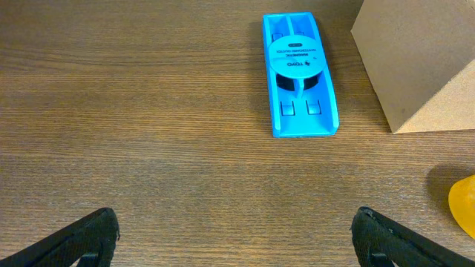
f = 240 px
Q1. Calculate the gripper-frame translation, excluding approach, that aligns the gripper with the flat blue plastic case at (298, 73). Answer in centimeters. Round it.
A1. 5 cm right and 3 cm up

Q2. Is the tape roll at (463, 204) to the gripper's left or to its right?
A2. right

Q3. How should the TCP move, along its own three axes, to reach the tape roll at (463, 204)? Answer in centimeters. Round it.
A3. 15 cm right, 4 cm down and 5 cm forward

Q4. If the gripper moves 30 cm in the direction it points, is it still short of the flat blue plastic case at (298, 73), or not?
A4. no

